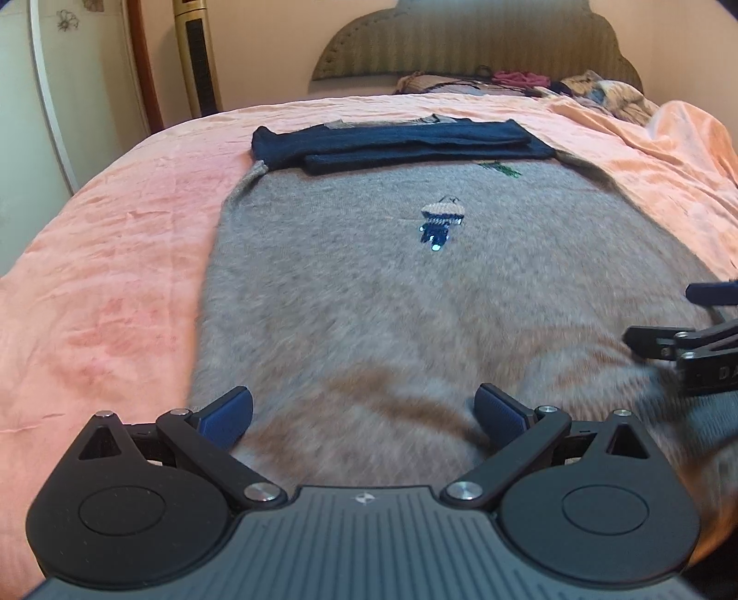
Query: Report the depth difference of the spot at (x=378, y=90) with respect to the spot at (x=525, y=195).
Result: It's 41.1 inches farther away.
Query: Which is farther away in this picture, the spot at (x=431, y=89) or the spot at (x=328, y=431)?
Result: The spot at (x=431, y=89) is further away.
Query: Could you figure out which of the spot at (x=169, y=249) and the spot at (x=120, y=147) is farther away?
Result: The spot at (x=120, y=147), by depth.
Query: Tell me the distance between the spot at (x=431, y=89) and the spot at (x=120, y=147).
Result: My estimate is 46.4 inches.
Query: Depth estimate for the spot at (x=448, y=109), please.
Result: Close to 22.0 inches.
